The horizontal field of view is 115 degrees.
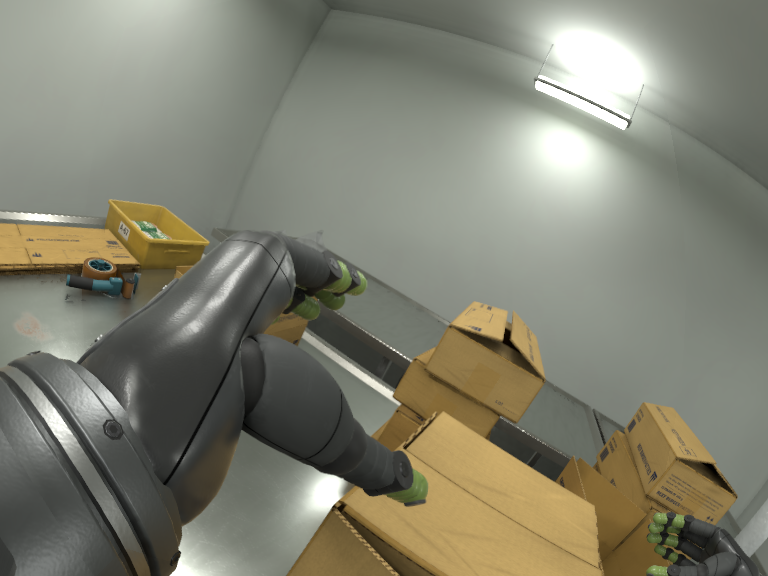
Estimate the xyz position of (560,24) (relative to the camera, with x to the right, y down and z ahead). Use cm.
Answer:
(100.1, -149.4, 166.0)

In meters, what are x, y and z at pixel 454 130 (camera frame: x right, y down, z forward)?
(0.491, -1.097, 2.495)

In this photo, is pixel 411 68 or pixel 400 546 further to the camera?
pixel 411 68

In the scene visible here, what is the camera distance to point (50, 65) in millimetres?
1305

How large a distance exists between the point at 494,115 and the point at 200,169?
2272 mm

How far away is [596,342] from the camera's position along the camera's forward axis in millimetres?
2191

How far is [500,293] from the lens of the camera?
2431 mm

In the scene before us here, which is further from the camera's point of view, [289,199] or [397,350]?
[289,199]

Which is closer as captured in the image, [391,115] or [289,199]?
[391,115]

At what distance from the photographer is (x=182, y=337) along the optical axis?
3.00 inches

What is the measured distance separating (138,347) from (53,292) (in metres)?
1.084

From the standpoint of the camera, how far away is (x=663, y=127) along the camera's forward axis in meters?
1.924

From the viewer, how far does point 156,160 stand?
2.343 meters

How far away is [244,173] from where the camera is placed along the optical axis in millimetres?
3191

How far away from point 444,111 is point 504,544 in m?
2.729

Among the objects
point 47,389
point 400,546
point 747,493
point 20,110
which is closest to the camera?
point 47,389

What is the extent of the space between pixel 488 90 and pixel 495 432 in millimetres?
2389

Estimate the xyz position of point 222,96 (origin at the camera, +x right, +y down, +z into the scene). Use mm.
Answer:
(-1244, -1475, 2527)

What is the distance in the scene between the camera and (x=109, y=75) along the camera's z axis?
167.6 cm

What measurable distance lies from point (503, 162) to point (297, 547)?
242.9 cm

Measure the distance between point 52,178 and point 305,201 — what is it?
1926 mm

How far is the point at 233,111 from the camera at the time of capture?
8.866 feet

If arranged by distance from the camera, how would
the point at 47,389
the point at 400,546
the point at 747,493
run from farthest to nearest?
1. the point at 747,493
2. the point at 400,546
3. the point at 47,389
